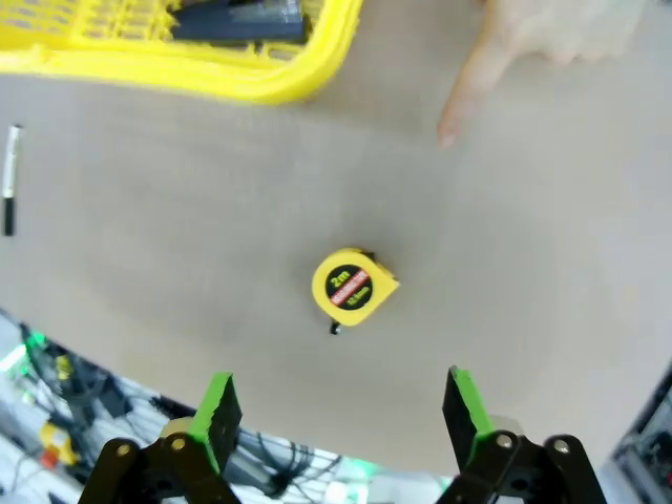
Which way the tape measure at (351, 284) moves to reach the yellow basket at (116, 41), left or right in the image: left.
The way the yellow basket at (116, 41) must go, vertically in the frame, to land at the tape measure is down.
